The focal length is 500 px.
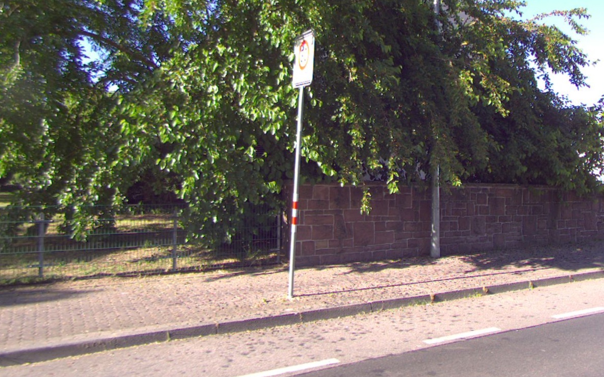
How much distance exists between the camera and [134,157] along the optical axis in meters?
7.68

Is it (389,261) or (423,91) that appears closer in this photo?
(423,91)

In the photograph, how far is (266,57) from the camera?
7516 mm

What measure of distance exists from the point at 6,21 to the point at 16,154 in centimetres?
201

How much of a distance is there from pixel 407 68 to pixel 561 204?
628 centimetres

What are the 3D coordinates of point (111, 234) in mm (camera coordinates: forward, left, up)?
(9003, 3233, -746)

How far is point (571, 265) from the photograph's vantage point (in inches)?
337

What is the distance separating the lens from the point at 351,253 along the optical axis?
9320mm

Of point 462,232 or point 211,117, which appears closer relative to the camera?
point 211,117

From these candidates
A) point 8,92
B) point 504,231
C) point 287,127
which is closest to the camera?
point 287,127

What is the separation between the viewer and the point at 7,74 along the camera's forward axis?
7449mm

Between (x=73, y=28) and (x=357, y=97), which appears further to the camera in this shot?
(x=73, y=28)

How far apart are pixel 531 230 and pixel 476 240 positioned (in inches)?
71.3

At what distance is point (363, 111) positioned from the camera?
830cm

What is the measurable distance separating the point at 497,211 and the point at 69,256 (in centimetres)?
842

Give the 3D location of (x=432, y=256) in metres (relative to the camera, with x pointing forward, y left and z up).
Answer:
(9.39, -2.48, -1.24)

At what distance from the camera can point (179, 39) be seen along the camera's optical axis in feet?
28.4

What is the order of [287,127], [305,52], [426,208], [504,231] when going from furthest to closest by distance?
[504,231] → [426,208] → [287,127] → [305,52]

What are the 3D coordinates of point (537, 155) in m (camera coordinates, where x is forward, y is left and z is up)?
(11.01, -5.40, 0.71)

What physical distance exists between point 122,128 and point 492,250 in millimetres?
7216

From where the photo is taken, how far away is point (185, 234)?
9.20 m

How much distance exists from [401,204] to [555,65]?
381cm

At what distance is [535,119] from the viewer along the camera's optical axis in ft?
36.1
